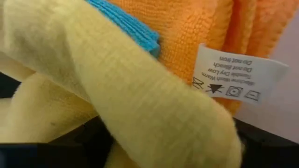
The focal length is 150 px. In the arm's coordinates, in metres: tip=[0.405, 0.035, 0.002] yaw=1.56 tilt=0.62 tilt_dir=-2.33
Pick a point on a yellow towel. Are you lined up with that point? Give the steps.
Yellow towel: pixel (116, 93)
Where the gripper would land, going straight down: (164, 110)
Offset right in the picture ≈ 0.001 m
Offset up in the picture ≈ 0.012 m
Picture right, in the arm's axes = (cos(yaw), sin(yaw)) = (cos(1.56), sin(1.56)) = (0.011, 1.000)
Picture up, in the arm's axes = (-sin(yaw), cos(yaw)) = (-1.000, 0.011)
Move = offset right * picture right + offset up * picture up = 0.001 * (0.011, 1.000) + 0.012 * (-1.000, 0.011) = (-0.012, 0.001) m
Goal = tip + move = (0.405, 0.035) + (-0.012, 0.001) = (0.393, 0.036) m
Length of the move = sqrt((-0.012)^2 + 0.001^2) = 0.012 m
Lined up (within 0.02 m)? 0.012 < 0.02, so yes
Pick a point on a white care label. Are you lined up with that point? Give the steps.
White care label: pixel (233, 76)
Where the gripper would land, going straight down: (164, 110)
Offset right in the picture ≈ 0.045 m
Offset up in the picture ≈ 0.020 m
Picture right, in the arm's axes = (cos(yaw), sin(yaw)) = (cos(1.56), sin(1.56)) = (0.011, 1.000)
Picture up, in the arm's axes = (-sin(yaw), cos(yaw)) = (-1.000, 0.011)
Move = offset right * picture right + offset up * picture up = 0.045 * (0.011, 1.000) + 0.020 * (-1.000, 0.011) = (-0.020, 0.045) m
Goal = tip + move = (0.405, 0.035) + (-0.020, 0.045) = (0.385, 0.080) m
Length of the move = sqrt((-0.020)^2 + 0.045^2) = 0.049 m
Lined up (within 0.02 m)? 0.049 >= 0.02, so no
